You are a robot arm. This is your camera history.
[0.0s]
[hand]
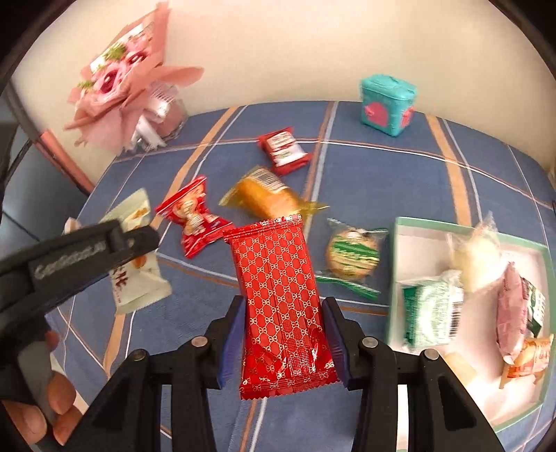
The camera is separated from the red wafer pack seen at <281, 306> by 11.3 cm.
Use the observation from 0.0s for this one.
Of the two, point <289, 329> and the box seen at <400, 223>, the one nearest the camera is point <289, 329>.
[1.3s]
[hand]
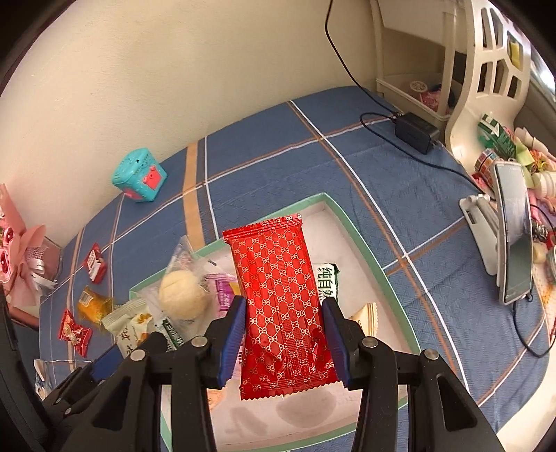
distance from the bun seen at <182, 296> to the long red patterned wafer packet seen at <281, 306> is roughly 13.3 cm
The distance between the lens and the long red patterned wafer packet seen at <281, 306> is 11.2 cm.
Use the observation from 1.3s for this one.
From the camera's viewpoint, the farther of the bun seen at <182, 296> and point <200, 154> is point <200, 154>.
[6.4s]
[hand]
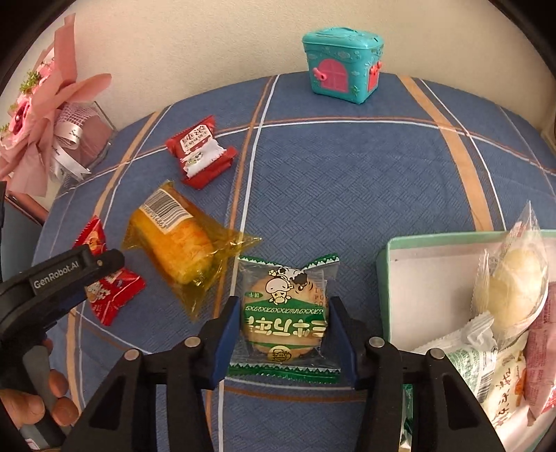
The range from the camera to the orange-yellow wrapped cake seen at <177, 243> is 12.3 cm.
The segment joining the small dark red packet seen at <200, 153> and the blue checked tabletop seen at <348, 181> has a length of 12.7 cm.
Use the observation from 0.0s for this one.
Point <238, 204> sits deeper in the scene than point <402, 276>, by 6.4 cm.
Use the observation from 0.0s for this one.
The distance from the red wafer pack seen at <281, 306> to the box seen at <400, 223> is 15.7 cm.
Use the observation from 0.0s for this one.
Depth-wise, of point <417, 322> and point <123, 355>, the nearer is point <417, 322>.
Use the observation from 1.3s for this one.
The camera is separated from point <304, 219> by 25.6 cm.
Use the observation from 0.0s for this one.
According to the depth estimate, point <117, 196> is 37.4 cm from the camera.
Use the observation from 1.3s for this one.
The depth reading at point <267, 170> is 30.5 cm.
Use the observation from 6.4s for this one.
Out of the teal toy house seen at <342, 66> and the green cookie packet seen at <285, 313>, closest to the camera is the green cookie packet.
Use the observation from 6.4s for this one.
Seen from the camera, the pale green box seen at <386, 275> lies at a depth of 10.0 cm.
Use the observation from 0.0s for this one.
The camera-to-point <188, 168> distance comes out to 34.1 cm.
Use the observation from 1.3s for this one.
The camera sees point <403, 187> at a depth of 24.5 cm.
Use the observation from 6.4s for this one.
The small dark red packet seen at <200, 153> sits 16.7 cm from the camera.
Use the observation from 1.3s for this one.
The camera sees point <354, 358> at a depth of 6.9 cm.
